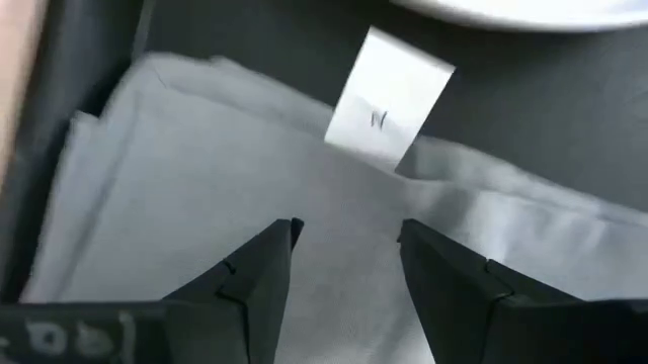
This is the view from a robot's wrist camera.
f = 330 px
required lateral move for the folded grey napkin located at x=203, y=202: Left
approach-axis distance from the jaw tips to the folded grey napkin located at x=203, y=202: 23 mm
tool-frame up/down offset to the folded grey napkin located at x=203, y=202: Up 2 mm
